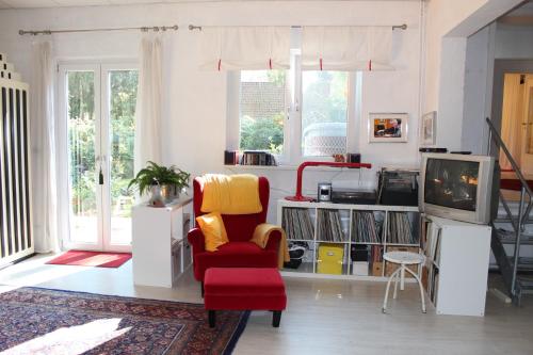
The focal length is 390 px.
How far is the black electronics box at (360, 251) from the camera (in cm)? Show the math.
Endpoints: (350, 252), (368, 252)
True size: about 17.6 cm
Size in the image = 368 - 350 = 18 px
Depth = focal length * true size / size in the image = 390 * 17.6 / 18 = 381.3 cm
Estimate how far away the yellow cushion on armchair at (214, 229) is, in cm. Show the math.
Endpoints: (205, 214), (216, 250)
True size: about 32.7 cm
Size in the image = sqrt((216 - 205)^2 + (250 - 214)^2) = 38 px
Depth = focal length * true size / size in the image = 390 * 32.7 / 38 = 335.6 cm
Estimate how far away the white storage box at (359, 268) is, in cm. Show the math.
Endpoints: (352, 268), (368, 268)
True size: about 16.1 cm
Size in the image = 368 - 352 = 16 px
Depth = focal length * true size / size in the image = 390 * 16.1 / 16 = 392.4 cm
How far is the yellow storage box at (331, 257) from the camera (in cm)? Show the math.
Endpoints: (330, 243), (330, 274)
True size: about 30.1 cm
Size in the image = 274 - 243 = 31 px
Depth = focal length * true size / size in the image = 390 * 30.1 / 31 = 378.7 cm
